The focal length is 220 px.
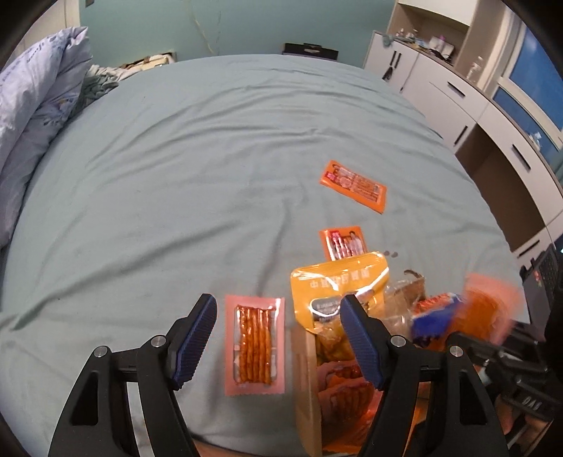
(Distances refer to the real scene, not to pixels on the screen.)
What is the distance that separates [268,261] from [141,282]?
154 millimetres

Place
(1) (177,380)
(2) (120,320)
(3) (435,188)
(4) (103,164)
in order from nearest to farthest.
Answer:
(1) (177,380) → (2) (120,320) → (4) (103,164) → (3) (435,188)

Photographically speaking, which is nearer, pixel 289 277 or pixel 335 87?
pixel 289 277

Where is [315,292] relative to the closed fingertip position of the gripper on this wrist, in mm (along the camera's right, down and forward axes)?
(27, 5, 27)

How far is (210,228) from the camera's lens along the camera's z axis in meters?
0.26

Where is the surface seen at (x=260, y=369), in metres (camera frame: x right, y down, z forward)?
(-0.018, 0.132, 0.191)

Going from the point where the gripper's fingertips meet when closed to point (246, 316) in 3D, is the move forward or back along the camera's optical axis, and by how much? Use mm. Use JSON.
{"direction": "forward", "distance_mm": 85}

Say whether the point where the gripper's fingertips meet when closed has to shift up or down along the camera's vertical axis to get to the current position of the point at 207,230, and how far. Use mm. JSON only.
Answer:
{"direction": "up", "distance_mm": 46}

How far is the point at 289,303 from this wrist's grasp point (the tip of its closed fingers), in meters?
0.10

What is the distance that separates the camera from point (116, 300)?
197 millimetres

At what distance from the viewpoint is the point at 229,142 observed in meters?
0.34

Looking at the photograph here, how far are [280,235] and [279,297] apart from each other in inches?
3.03

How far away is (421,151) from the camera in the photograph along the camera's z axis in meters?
0.42

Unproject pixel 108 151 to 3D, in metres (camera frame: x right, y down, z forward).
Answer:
(-0.343, -0.177, 0.310)

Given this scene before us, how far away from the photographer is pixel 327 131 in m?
0.39

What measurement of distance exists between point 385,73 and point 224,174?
168.5cm

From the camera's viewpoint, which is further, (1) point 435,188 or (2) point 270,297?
(1) point 435,188

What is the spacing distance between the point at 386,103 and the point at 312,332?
2.296ft

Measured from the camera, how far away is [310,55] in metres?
1.17

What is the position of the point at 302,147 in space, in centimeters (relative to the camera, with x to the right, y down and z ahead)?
(4.1, -15.9, 35.2)

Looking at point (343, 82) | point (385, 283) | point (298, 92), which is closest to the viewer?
point (385, 283)

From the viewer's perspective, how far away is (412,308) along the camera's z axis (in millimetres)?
148

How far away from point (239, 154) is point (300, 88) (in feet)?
1.12

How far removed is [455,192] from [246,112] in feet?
1.65

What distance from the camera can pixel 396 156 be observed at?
38.7 centimetres

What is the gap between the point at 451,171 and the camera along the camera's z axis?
416 millimetres

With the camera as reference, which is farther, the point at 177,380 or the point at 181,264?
the point at 181,264
